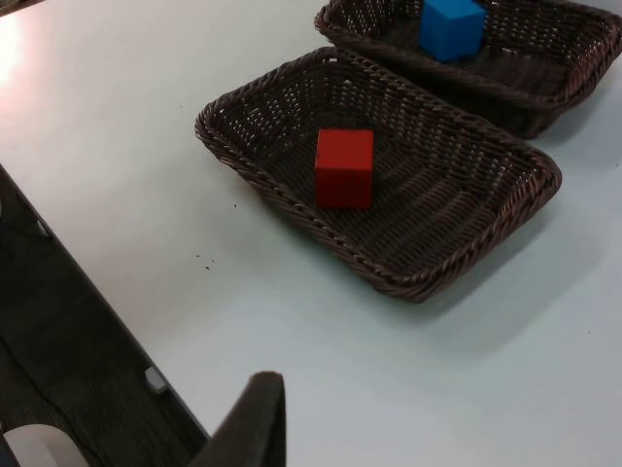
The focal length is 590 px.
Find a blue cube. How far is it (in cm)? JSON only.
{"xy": [452, 23], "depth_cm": 62.9}
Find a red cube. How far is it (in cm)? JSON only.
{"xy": [344, 160], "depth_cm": 49.6}
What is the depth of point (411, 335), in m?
0.455
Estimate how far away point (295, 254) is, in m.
0.514
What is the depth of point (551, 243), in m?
0.508
